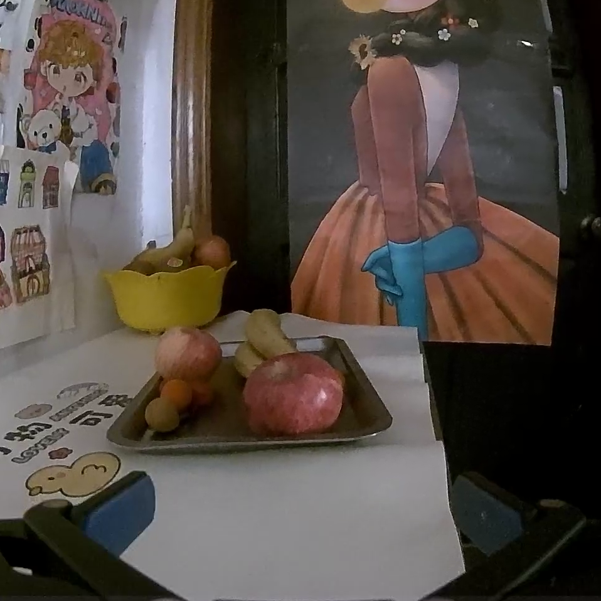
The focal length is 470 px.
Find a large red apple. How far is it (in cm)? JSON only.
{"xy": [293, 394], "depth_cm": 30.9}
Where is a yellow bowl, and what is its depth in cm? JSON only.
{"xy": [154, 303], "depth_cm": 67.1}
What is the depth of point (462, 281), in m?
1.004
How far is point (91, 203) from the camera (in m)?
0.677
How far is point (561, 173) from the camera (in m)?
0.893
